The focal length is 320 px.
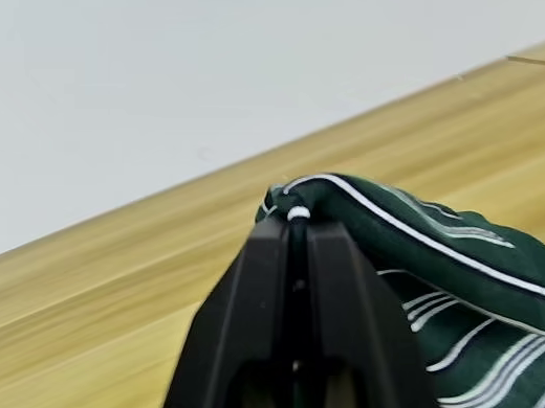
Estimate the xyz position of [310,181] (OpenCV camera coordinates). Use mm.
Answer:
(11, -7, 94)

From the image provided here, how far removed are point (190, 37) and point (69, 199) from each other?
1.234 feet

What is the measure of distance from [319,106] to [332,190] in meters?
0.599

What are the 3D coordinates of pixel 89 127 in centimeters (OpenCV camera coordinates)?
(-32.5, -13.7, 56.8)

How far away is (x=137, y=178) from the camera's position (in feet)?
2.051

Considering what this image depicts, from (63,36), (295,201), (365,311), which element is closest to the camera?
(365,311)

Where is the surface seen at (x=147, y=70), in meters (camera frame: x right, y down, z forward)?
(-0.216, -0.231, 0.552)

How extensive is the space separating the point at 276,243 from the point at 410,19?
70.7 cm

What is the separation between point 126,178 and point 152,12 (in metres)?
0.294

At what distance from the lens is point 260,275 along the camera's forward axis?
0.066 m

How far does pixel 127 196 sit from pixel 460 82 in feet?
2.503

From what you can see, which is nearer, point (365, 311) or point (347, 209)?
point (365, 311)

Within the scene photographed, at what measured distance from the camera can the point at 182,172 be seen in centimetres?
64.4

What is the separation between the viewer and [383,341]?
55mm

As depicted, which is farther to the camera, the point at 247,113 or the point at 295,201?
the point at 247,113

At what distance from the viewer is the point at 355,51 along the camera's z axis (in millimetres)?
621

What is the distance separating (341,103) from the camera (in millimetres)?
661

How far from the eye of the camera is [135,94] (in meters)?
0.564

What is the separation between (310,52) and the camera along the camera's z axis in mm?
603

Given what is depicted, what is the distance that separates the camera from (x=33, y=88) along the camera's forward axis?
1.724 ft

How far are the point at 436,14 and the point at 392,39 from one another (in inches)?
3.84

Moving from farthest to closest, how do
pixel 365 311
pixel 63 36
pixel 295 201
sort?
pixel 63 36
pixel 295 201
pixel 365 311

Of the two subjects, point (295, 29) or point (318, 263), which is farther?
point (295, 29)
